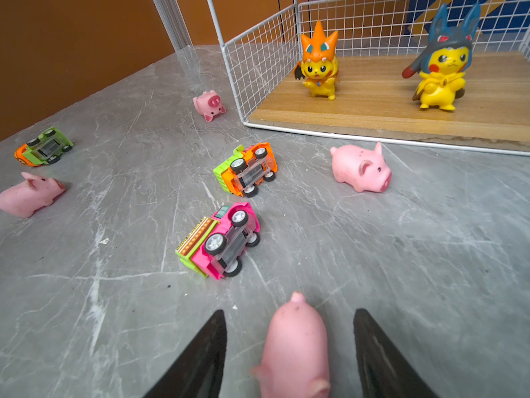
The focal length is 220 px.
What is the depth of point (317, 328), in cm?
10.3
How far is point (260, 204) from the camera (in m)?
0.189
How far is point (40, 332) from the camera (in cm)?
14.4
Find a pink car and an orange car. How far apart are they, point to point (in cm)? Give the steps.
Pink car: pixel (210, 252), depth ≈ 13.0 cm
Orange car: pixel (249, 167), depth ≈ 18.8 cm
Offset across the image ≈ 5.3 cm
Depth offset = 18.8 - 13.0 = 5.8 cm
Straight-line distance = √(offset across the image² + depth offset²) = √(5.3² + 5.8²) = 7.9 cm
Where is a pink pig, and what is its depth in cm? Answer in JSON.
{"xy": [291, 373], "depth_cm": 9.3}
